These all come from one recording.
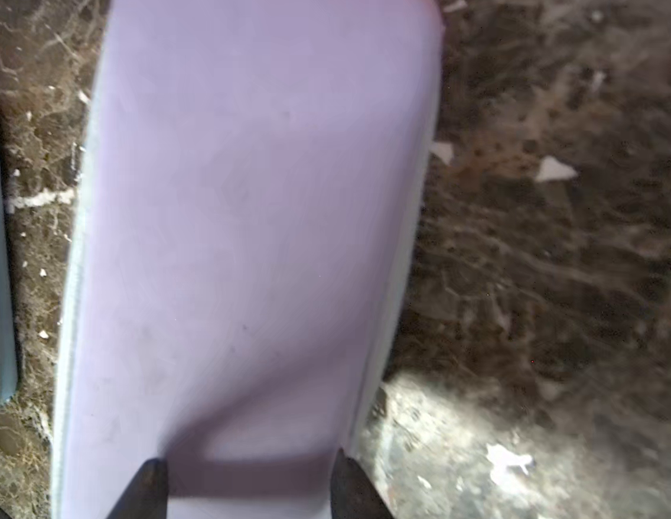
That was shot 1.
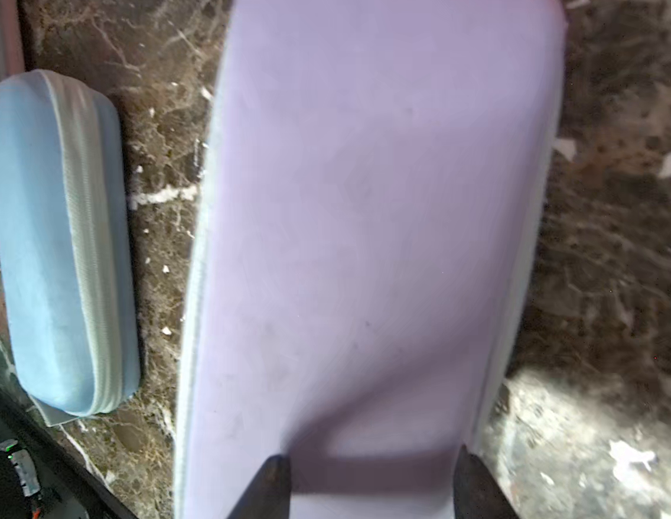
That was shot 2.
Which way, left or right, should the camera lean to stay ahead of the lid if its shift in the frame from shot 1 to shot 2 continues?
right
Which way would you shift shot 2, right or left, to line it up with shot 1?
left
